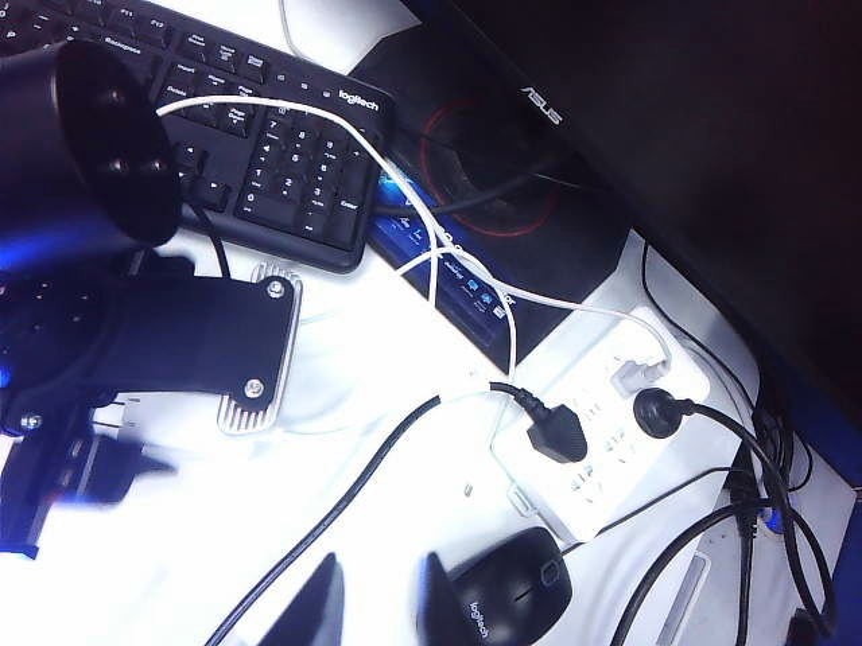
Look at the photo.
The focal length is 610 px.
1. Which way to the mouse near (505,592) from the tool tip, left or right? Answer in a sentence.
To grasp the mouse near (505,592), the jaws have to slide right.
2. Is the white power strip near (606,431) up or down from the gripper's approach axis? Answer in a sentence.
In the end effector's frame, pointing straight at the white power strip near (606,431) requires the gripper to move down.
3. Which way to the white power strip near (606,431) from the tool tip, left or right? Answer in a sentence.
To grasp the white power strip near (606,431), the jaws have to slide right.
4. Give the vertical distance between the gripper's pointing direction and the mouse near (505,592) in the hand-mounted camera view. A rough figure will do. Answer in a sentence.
For the arm to point straight at the mouse near (505,592), its up/down shift in the gripper's own frame is 25cm down.
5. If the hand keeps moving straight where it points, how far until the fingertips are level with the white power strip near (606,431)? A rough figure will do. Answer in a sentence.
Depth-wise, along the approach, the white power strip near (606,431) lies in front of the fingers by 27cm.
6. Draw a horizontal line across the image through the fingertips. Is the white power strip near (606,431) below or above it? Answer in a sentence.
In the image, the white power strip near (606,431) is above the fingertips.
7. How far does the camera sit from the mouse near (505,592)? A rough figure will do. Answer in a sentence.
Relative to the camera, the mouse near (505,592) sits at a depth of 37cm.
